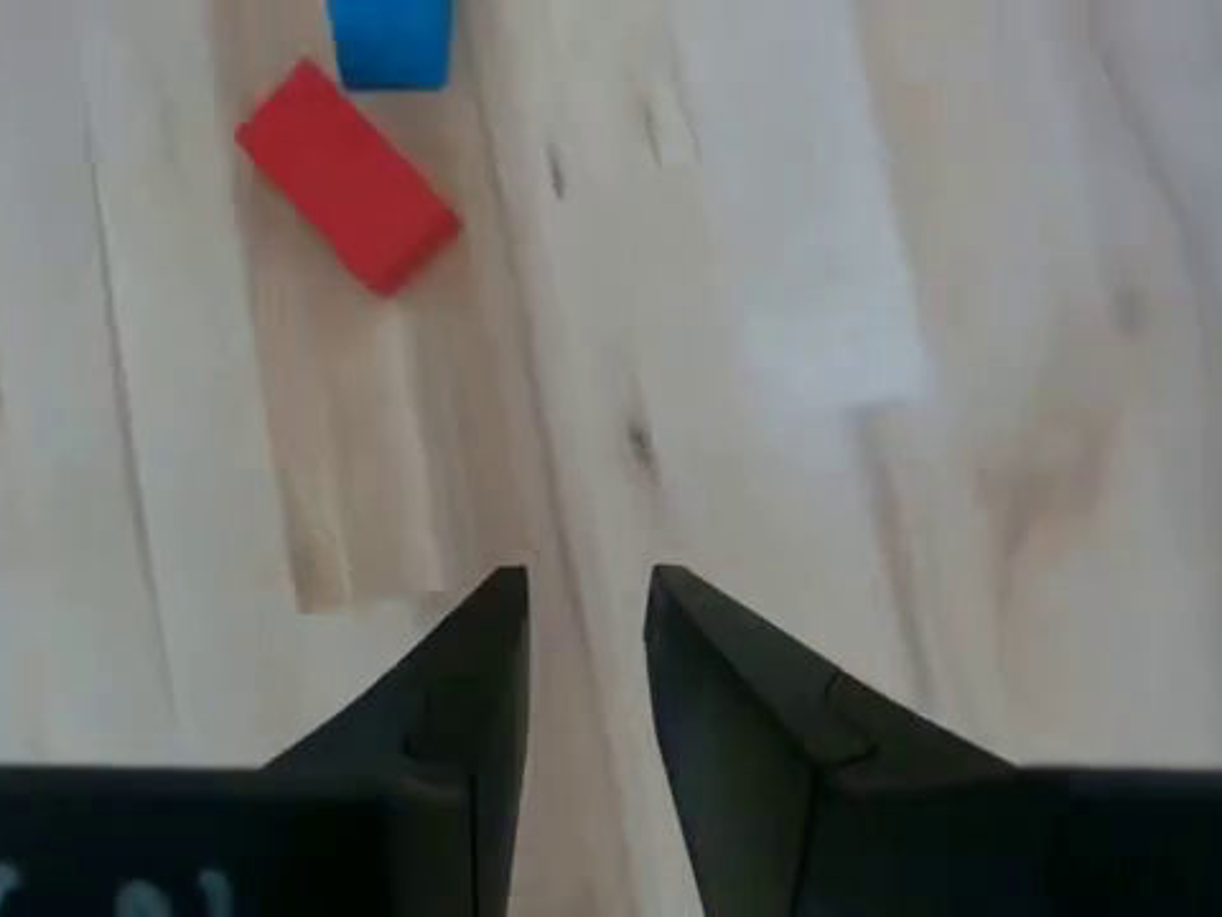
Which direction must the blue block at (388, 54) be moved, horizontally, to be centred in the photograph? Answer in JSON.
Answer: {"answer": "right"}
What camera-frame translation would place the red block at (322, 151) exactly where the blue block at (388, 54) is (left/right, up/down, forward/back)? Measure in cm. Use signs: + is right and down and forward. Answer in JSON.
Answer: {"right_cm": 1.7, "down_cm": -2.9, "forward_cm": 0.5}
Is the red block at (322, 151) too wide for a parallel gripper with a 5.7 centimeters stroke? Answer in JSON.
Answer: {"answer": false}
